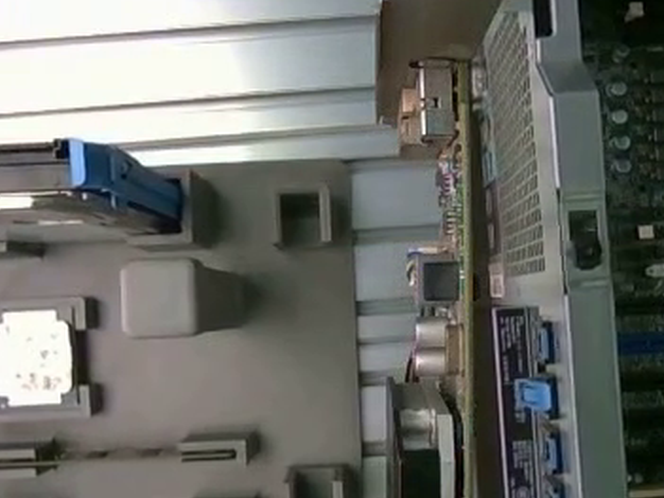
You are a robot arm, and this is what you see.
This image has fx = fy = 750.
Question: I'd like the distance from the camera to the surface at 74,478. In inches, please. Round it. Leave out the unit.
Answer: 16

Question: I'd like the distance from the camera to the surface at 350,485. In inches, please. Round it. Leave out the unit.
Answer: 16

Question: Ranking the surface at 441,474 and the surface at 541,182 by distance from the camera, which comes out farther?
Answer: surface at 541,182

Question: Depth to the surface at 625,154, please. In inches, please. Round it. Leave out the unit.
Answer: 16

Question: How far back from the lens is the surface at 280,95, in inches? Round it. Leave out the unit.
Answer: 17

